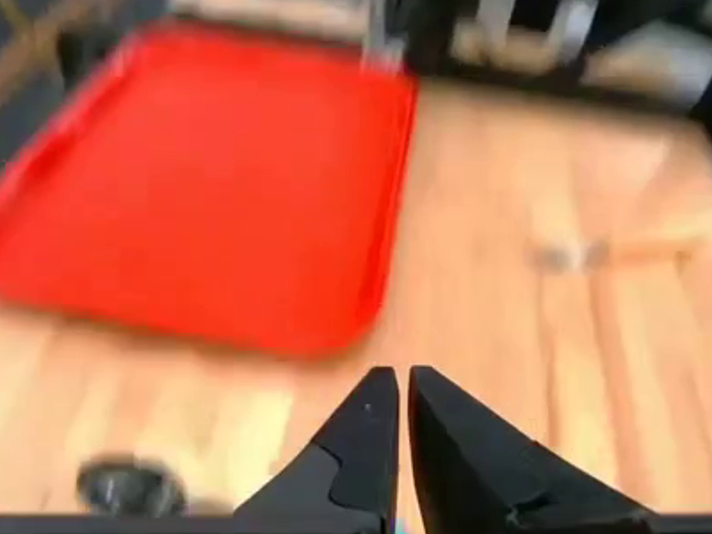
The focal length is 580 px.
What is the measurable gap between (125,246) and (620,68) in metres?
0.581

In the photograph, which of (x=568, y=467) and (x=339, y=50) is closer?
(x=568, y=467)

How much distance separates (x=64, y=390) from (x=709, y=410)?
46.2cm

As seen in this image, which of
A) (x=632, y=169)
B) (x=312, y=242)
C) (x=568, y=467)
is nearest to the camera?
(x=568, y=467)

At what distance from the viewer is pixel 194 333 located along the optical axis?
42.0cm

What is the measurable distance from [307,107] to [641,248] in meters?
0.360

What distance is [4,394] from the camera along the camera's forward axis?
376mm

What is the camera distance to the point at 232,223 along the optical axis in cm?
49.8

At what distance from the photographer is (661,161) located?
2.034ft

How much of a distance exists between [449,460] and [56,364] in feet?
1.292

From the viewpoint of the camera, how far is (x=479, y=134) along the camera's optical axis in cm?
62.0

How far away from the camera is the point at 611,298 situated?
0.488 metres

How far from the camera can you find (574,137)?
63.1cm

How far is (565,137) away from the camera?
24.80 inches

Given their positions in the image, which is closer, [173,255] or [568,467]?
[568,467]

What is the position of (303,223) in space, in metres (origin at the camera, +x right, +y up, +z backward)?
(-0.046, 0.038, -0.506)

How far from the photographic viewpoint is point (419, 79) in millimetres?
676

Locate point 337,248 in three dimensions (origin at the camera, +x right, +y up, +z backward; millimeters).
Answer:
(-16, 16, -491)

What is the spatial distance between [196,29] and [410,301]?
0.436 metres

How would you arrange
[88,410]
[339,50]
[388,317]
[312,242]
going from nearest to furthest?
1. [88,410]
2. [388,317]
3. [312,242]
4. [339,50]

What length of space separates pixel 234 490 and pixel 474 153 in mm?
404

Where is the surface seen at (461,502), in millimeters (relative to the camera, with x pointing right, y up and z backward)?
(12, -28, -67)
